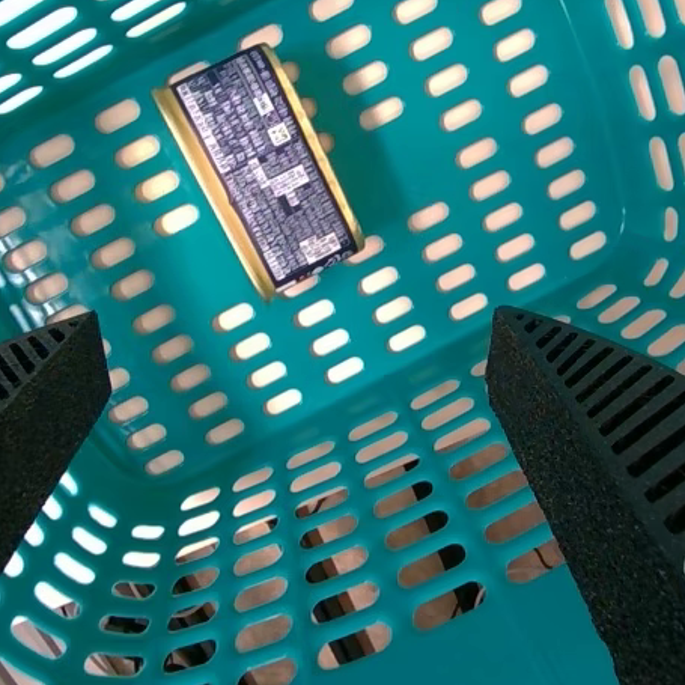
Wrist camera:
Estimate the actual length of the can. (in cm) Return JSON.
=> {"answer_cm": 8.9}
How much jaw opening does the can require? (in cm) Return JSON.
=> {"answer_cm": 4.8}
